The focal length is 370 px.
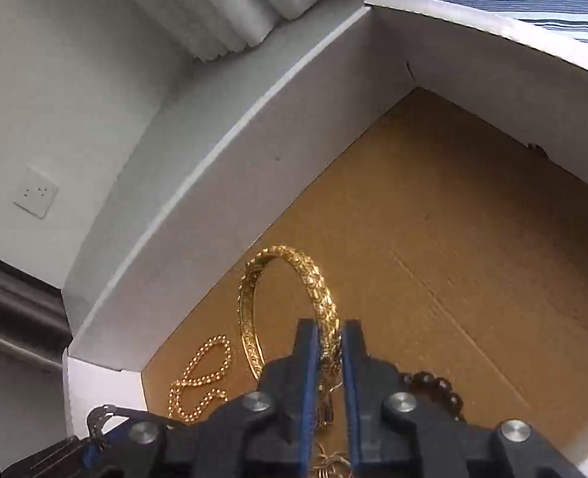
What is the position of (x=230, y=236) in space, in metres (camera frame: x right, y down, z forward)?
(-0.060, -0.002, 0.345)

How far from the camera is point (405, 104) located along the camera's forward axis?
314 mm

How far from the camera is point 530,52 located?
146 millimetres

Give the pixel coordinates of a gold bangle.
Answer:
[284,291]

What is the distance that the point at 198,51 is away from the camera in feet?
2.359

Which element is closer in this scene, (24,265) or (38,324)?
(38,324)

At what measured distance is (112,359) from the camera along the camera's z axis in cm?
37.1

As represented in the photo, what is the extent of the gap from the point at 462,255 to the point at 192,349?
0.274 meters

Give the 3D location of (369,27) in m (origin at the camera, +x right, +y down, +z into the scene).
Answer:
(0.059, -0.173, 0.261)

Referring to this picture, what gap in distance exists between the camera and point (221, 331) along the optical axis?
34.1cm

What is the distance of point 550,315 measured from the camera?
6.84 inches

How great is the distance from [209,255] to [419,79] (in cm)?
25.7

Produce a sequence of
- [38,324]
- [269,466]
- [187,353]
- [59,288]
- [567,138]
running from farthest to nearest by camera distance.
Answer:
1. [59,288]
2. [38,324]
3. [187,353]
4. [567,138]
5. [269,466]

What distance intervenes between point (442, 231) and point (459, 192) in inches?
1.29

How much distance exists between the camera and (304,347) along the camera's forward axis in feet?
0.349

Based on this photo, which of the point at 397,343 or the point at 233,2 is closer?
the point at 397,343

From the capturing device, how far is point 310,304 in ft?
0.943

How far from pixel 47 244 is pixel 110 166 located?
0.800 ft
